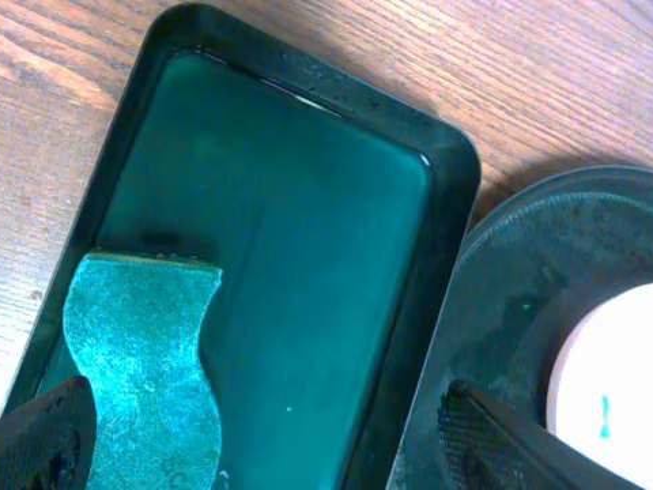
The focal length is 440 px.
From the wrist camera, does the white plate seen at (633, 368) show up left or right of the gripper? Right.
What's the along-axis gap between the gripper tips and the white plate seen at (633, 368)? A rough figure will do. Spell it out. One hundred sixty-nine millimetres.
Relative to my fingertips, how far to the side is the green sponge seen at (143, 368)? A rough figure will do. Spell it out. Fifty-eight millimetres to the left.
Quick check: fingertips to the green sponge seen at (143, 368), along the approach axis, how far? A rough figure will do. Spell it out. Eighty-nine millimetres.
